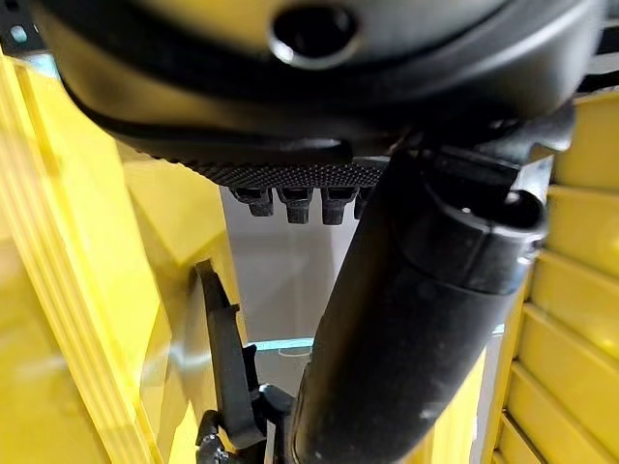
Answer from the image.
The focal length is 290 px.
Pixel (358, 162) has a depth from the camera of 8 cm.
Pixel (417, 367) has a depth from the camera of 8 cm.
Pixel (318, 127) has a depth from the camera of 6 cm.
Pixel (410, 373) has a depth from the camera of 8 cm.
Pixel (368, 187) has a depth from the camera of 10 cm.
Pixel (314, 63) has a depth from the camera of 5 cm.
